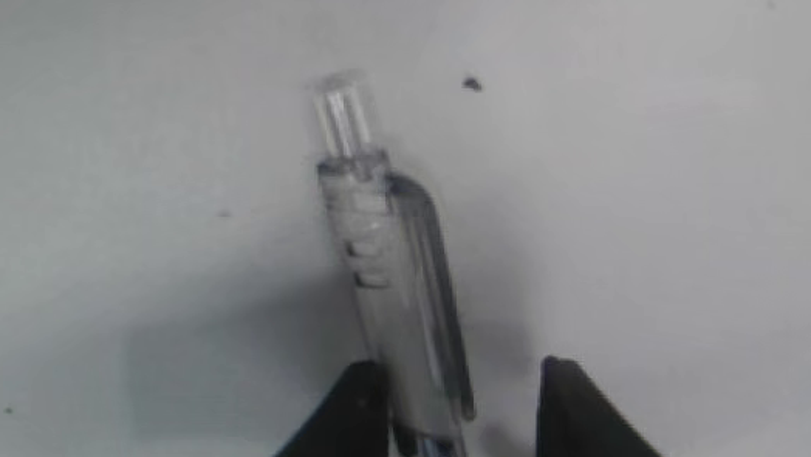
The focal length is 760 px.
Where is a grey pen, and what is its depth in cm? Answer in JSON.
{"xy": [381, 214], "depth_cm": 11.5}
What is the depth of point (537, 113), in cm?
11.9
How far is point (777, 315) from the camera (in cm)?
13.3
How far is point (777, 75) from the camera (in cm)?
12.2
